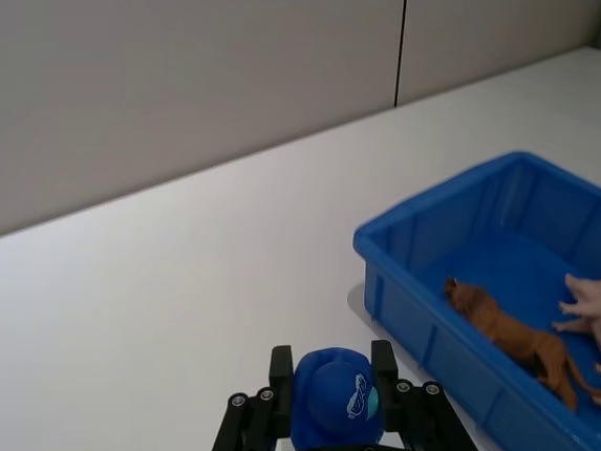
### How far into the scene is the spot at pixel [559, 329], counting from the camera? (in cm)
27.4

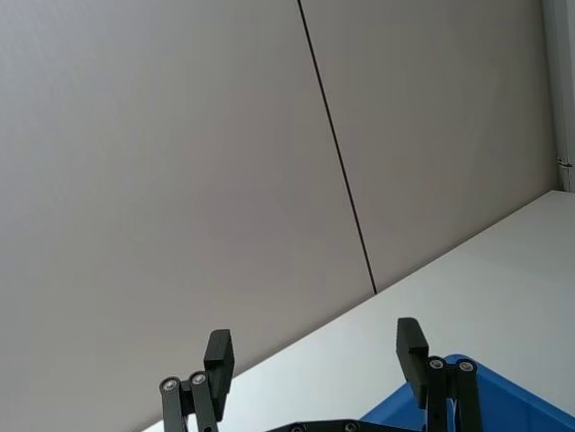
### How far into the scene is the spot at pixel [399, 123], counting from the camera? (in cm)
58.5

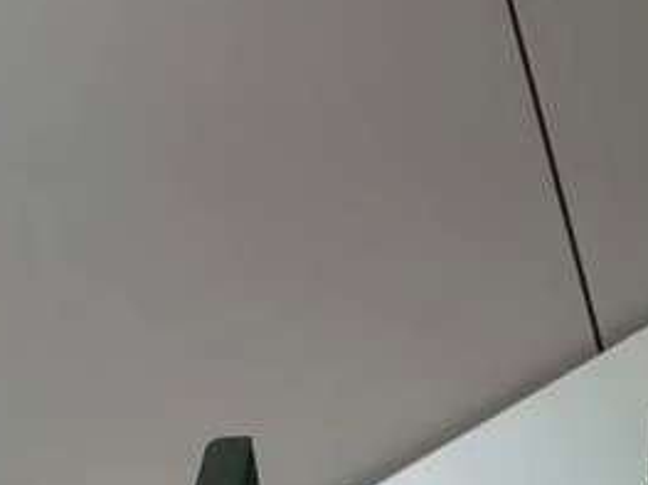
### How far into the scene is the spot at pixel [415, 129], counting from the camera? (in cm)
53.3

